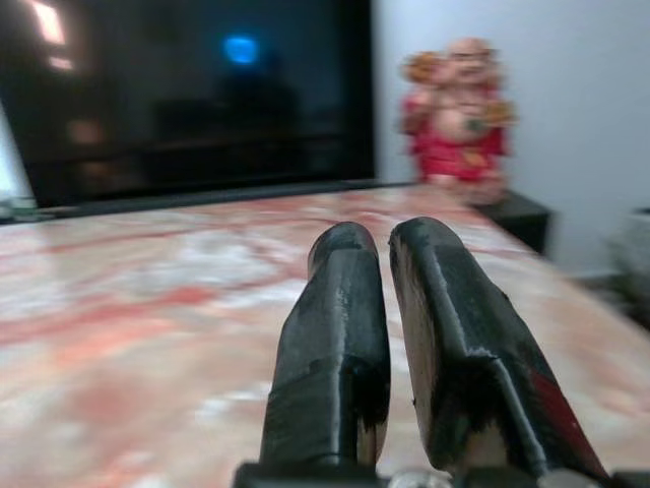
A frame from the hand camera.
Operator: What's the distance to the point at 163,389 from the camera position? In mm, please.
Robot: 311 millimetres.
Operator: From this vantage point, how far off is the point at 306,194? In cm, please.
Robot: 87.6 centimetres.
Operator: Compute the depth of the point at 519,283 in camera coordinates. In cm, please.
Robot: 44.8 centimetres.
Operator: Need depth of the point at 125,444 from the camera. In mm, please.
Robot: 267 millimetres.
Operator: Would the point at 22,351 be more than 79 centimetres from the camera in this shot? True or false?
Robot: False.
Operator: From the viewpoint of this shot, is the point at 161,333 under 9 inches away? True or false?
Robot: False.
